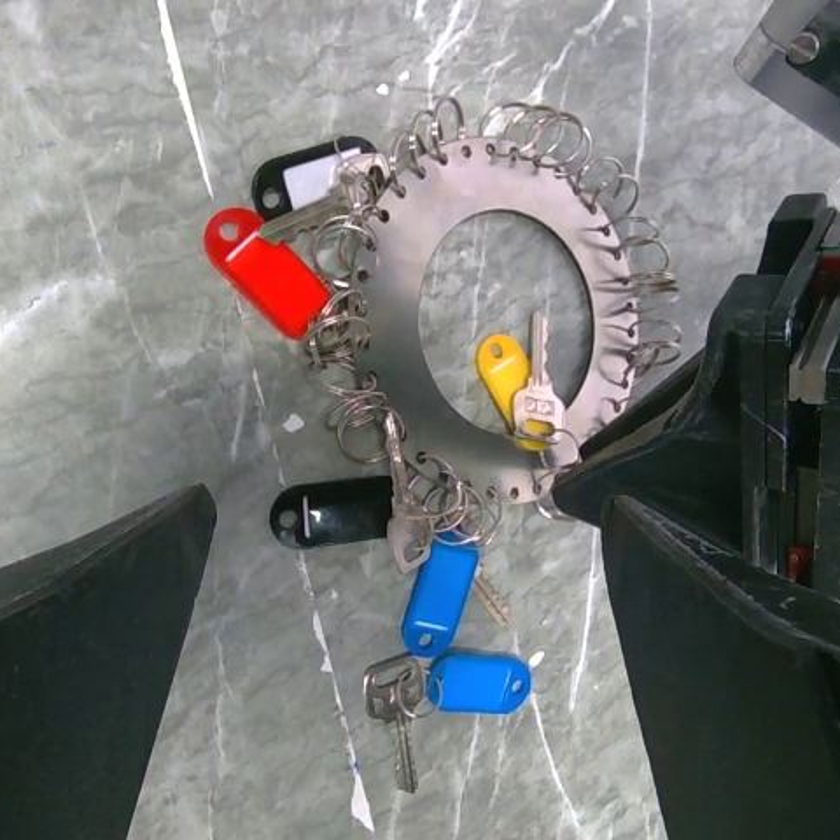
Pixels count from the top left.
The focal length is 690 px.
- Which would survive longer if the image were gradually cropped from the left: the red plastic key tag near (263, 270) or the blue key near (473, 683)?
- The blue key
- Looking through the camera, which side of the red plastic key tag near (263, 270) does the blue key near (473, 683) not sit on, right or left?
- Left
